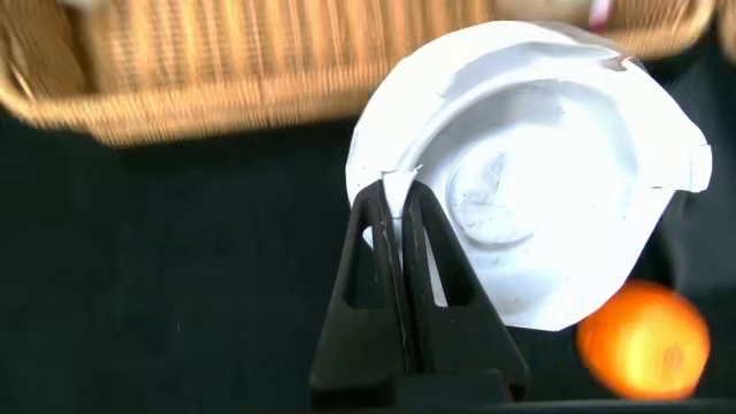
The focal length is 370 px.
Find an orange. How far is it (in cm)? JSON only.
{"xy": [642, 337], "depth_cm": 24.3}
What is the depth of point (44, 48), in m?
0.206
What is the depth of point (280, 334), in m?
0.263
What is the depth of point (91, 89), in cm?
23.9
